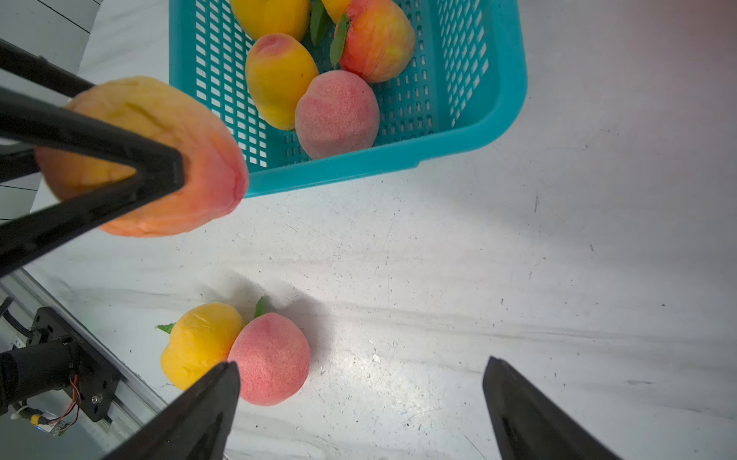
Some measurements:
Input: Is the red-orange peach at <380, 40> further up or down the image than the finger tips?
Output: up
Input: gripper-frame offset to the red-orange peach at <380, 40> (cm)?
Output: right by 1.4 cm, then up by 12.4 cm, then forward by 19.5 cm
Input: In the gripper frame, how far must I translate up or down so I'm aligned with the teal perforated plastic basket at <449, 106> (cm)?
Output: up by 7.7 cm
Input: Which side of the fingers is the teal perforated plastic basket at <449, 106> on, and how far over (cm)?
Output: right by 8.3 cm
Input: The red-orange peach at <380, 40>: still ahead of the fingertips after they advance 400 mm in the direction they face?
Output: no
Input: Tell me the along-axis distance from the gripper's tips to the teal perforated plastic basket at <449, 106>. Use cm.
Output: roughly 21.0 cm
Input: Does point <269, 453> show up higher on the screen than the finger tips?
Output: no
